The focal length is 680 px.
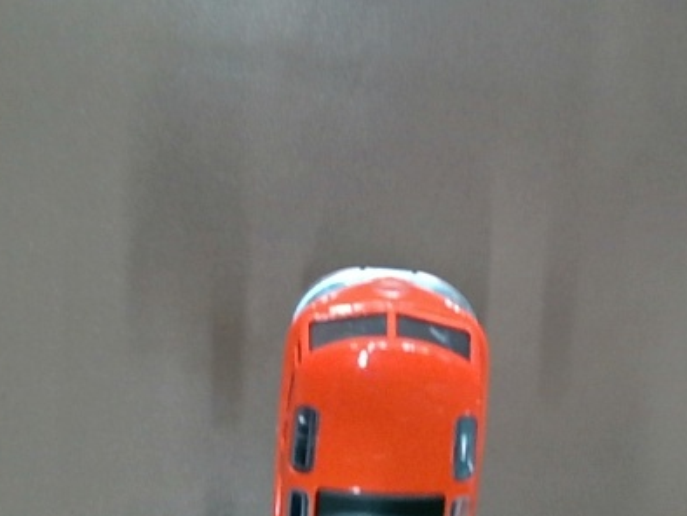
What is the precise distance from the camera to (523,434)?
190mm

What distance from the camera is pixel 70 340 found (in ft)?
0.63

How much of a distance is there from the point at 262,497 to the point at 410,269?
0.255ft

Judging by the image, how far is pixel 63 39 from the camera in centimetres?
18.7

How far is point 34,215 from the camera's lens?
189 mm

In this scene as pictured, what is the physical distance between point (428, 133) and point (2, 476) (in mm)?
152

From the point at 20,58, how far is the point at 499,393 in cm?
15.9

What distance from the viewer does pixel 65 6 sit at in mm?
187

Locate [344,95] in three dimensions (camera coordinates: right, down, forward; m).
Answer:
(0.001, -0.044, 0.187)

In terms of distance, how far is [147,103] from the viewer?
0.19m

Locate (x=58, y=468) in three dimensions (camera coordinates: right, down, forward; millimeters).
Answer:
(-79, 59, 193)

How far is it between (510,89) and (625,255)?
0.188 ft

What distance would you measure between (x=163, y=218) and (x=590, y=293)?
121 mm

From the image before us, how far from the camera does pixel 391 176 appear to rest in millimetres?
187

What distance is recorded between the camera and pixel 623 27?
185 millimetres

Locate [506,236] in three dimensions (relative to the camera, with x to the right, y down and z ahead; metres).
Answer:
(0.046, -0.006, 0.188)

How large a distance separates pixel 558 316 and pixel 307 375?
86mm

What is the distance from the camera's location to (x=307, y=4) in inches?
7.31
